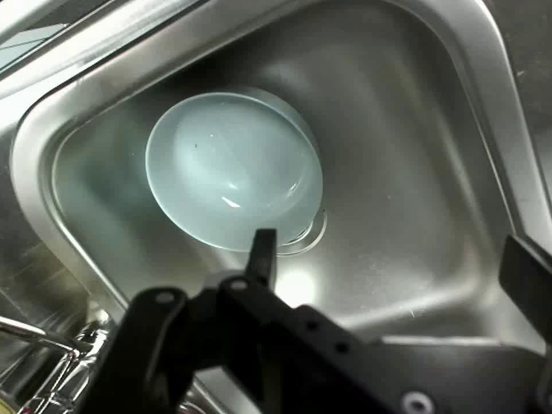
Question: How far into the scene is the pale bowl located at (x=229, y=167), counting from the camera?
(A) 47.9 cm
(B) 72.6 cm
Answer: A

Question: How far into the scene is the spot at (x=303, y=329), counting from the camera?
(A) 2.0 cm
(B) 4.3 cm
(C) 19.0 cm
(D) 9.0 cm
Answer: D

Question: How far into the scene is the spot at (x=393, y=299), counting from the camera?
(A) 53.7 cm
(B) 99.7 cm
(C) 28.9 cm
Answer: A

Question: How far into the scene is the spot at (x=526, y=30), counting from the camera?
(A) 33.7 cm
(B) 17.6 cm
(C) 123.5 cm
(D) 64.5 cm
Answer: A

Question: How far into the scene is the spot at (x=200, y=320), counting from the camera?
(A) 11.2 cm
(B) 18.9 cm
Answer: A

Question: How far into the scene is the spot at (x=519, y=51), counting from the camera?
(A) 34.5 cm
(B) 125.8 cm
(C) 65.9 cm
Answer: A

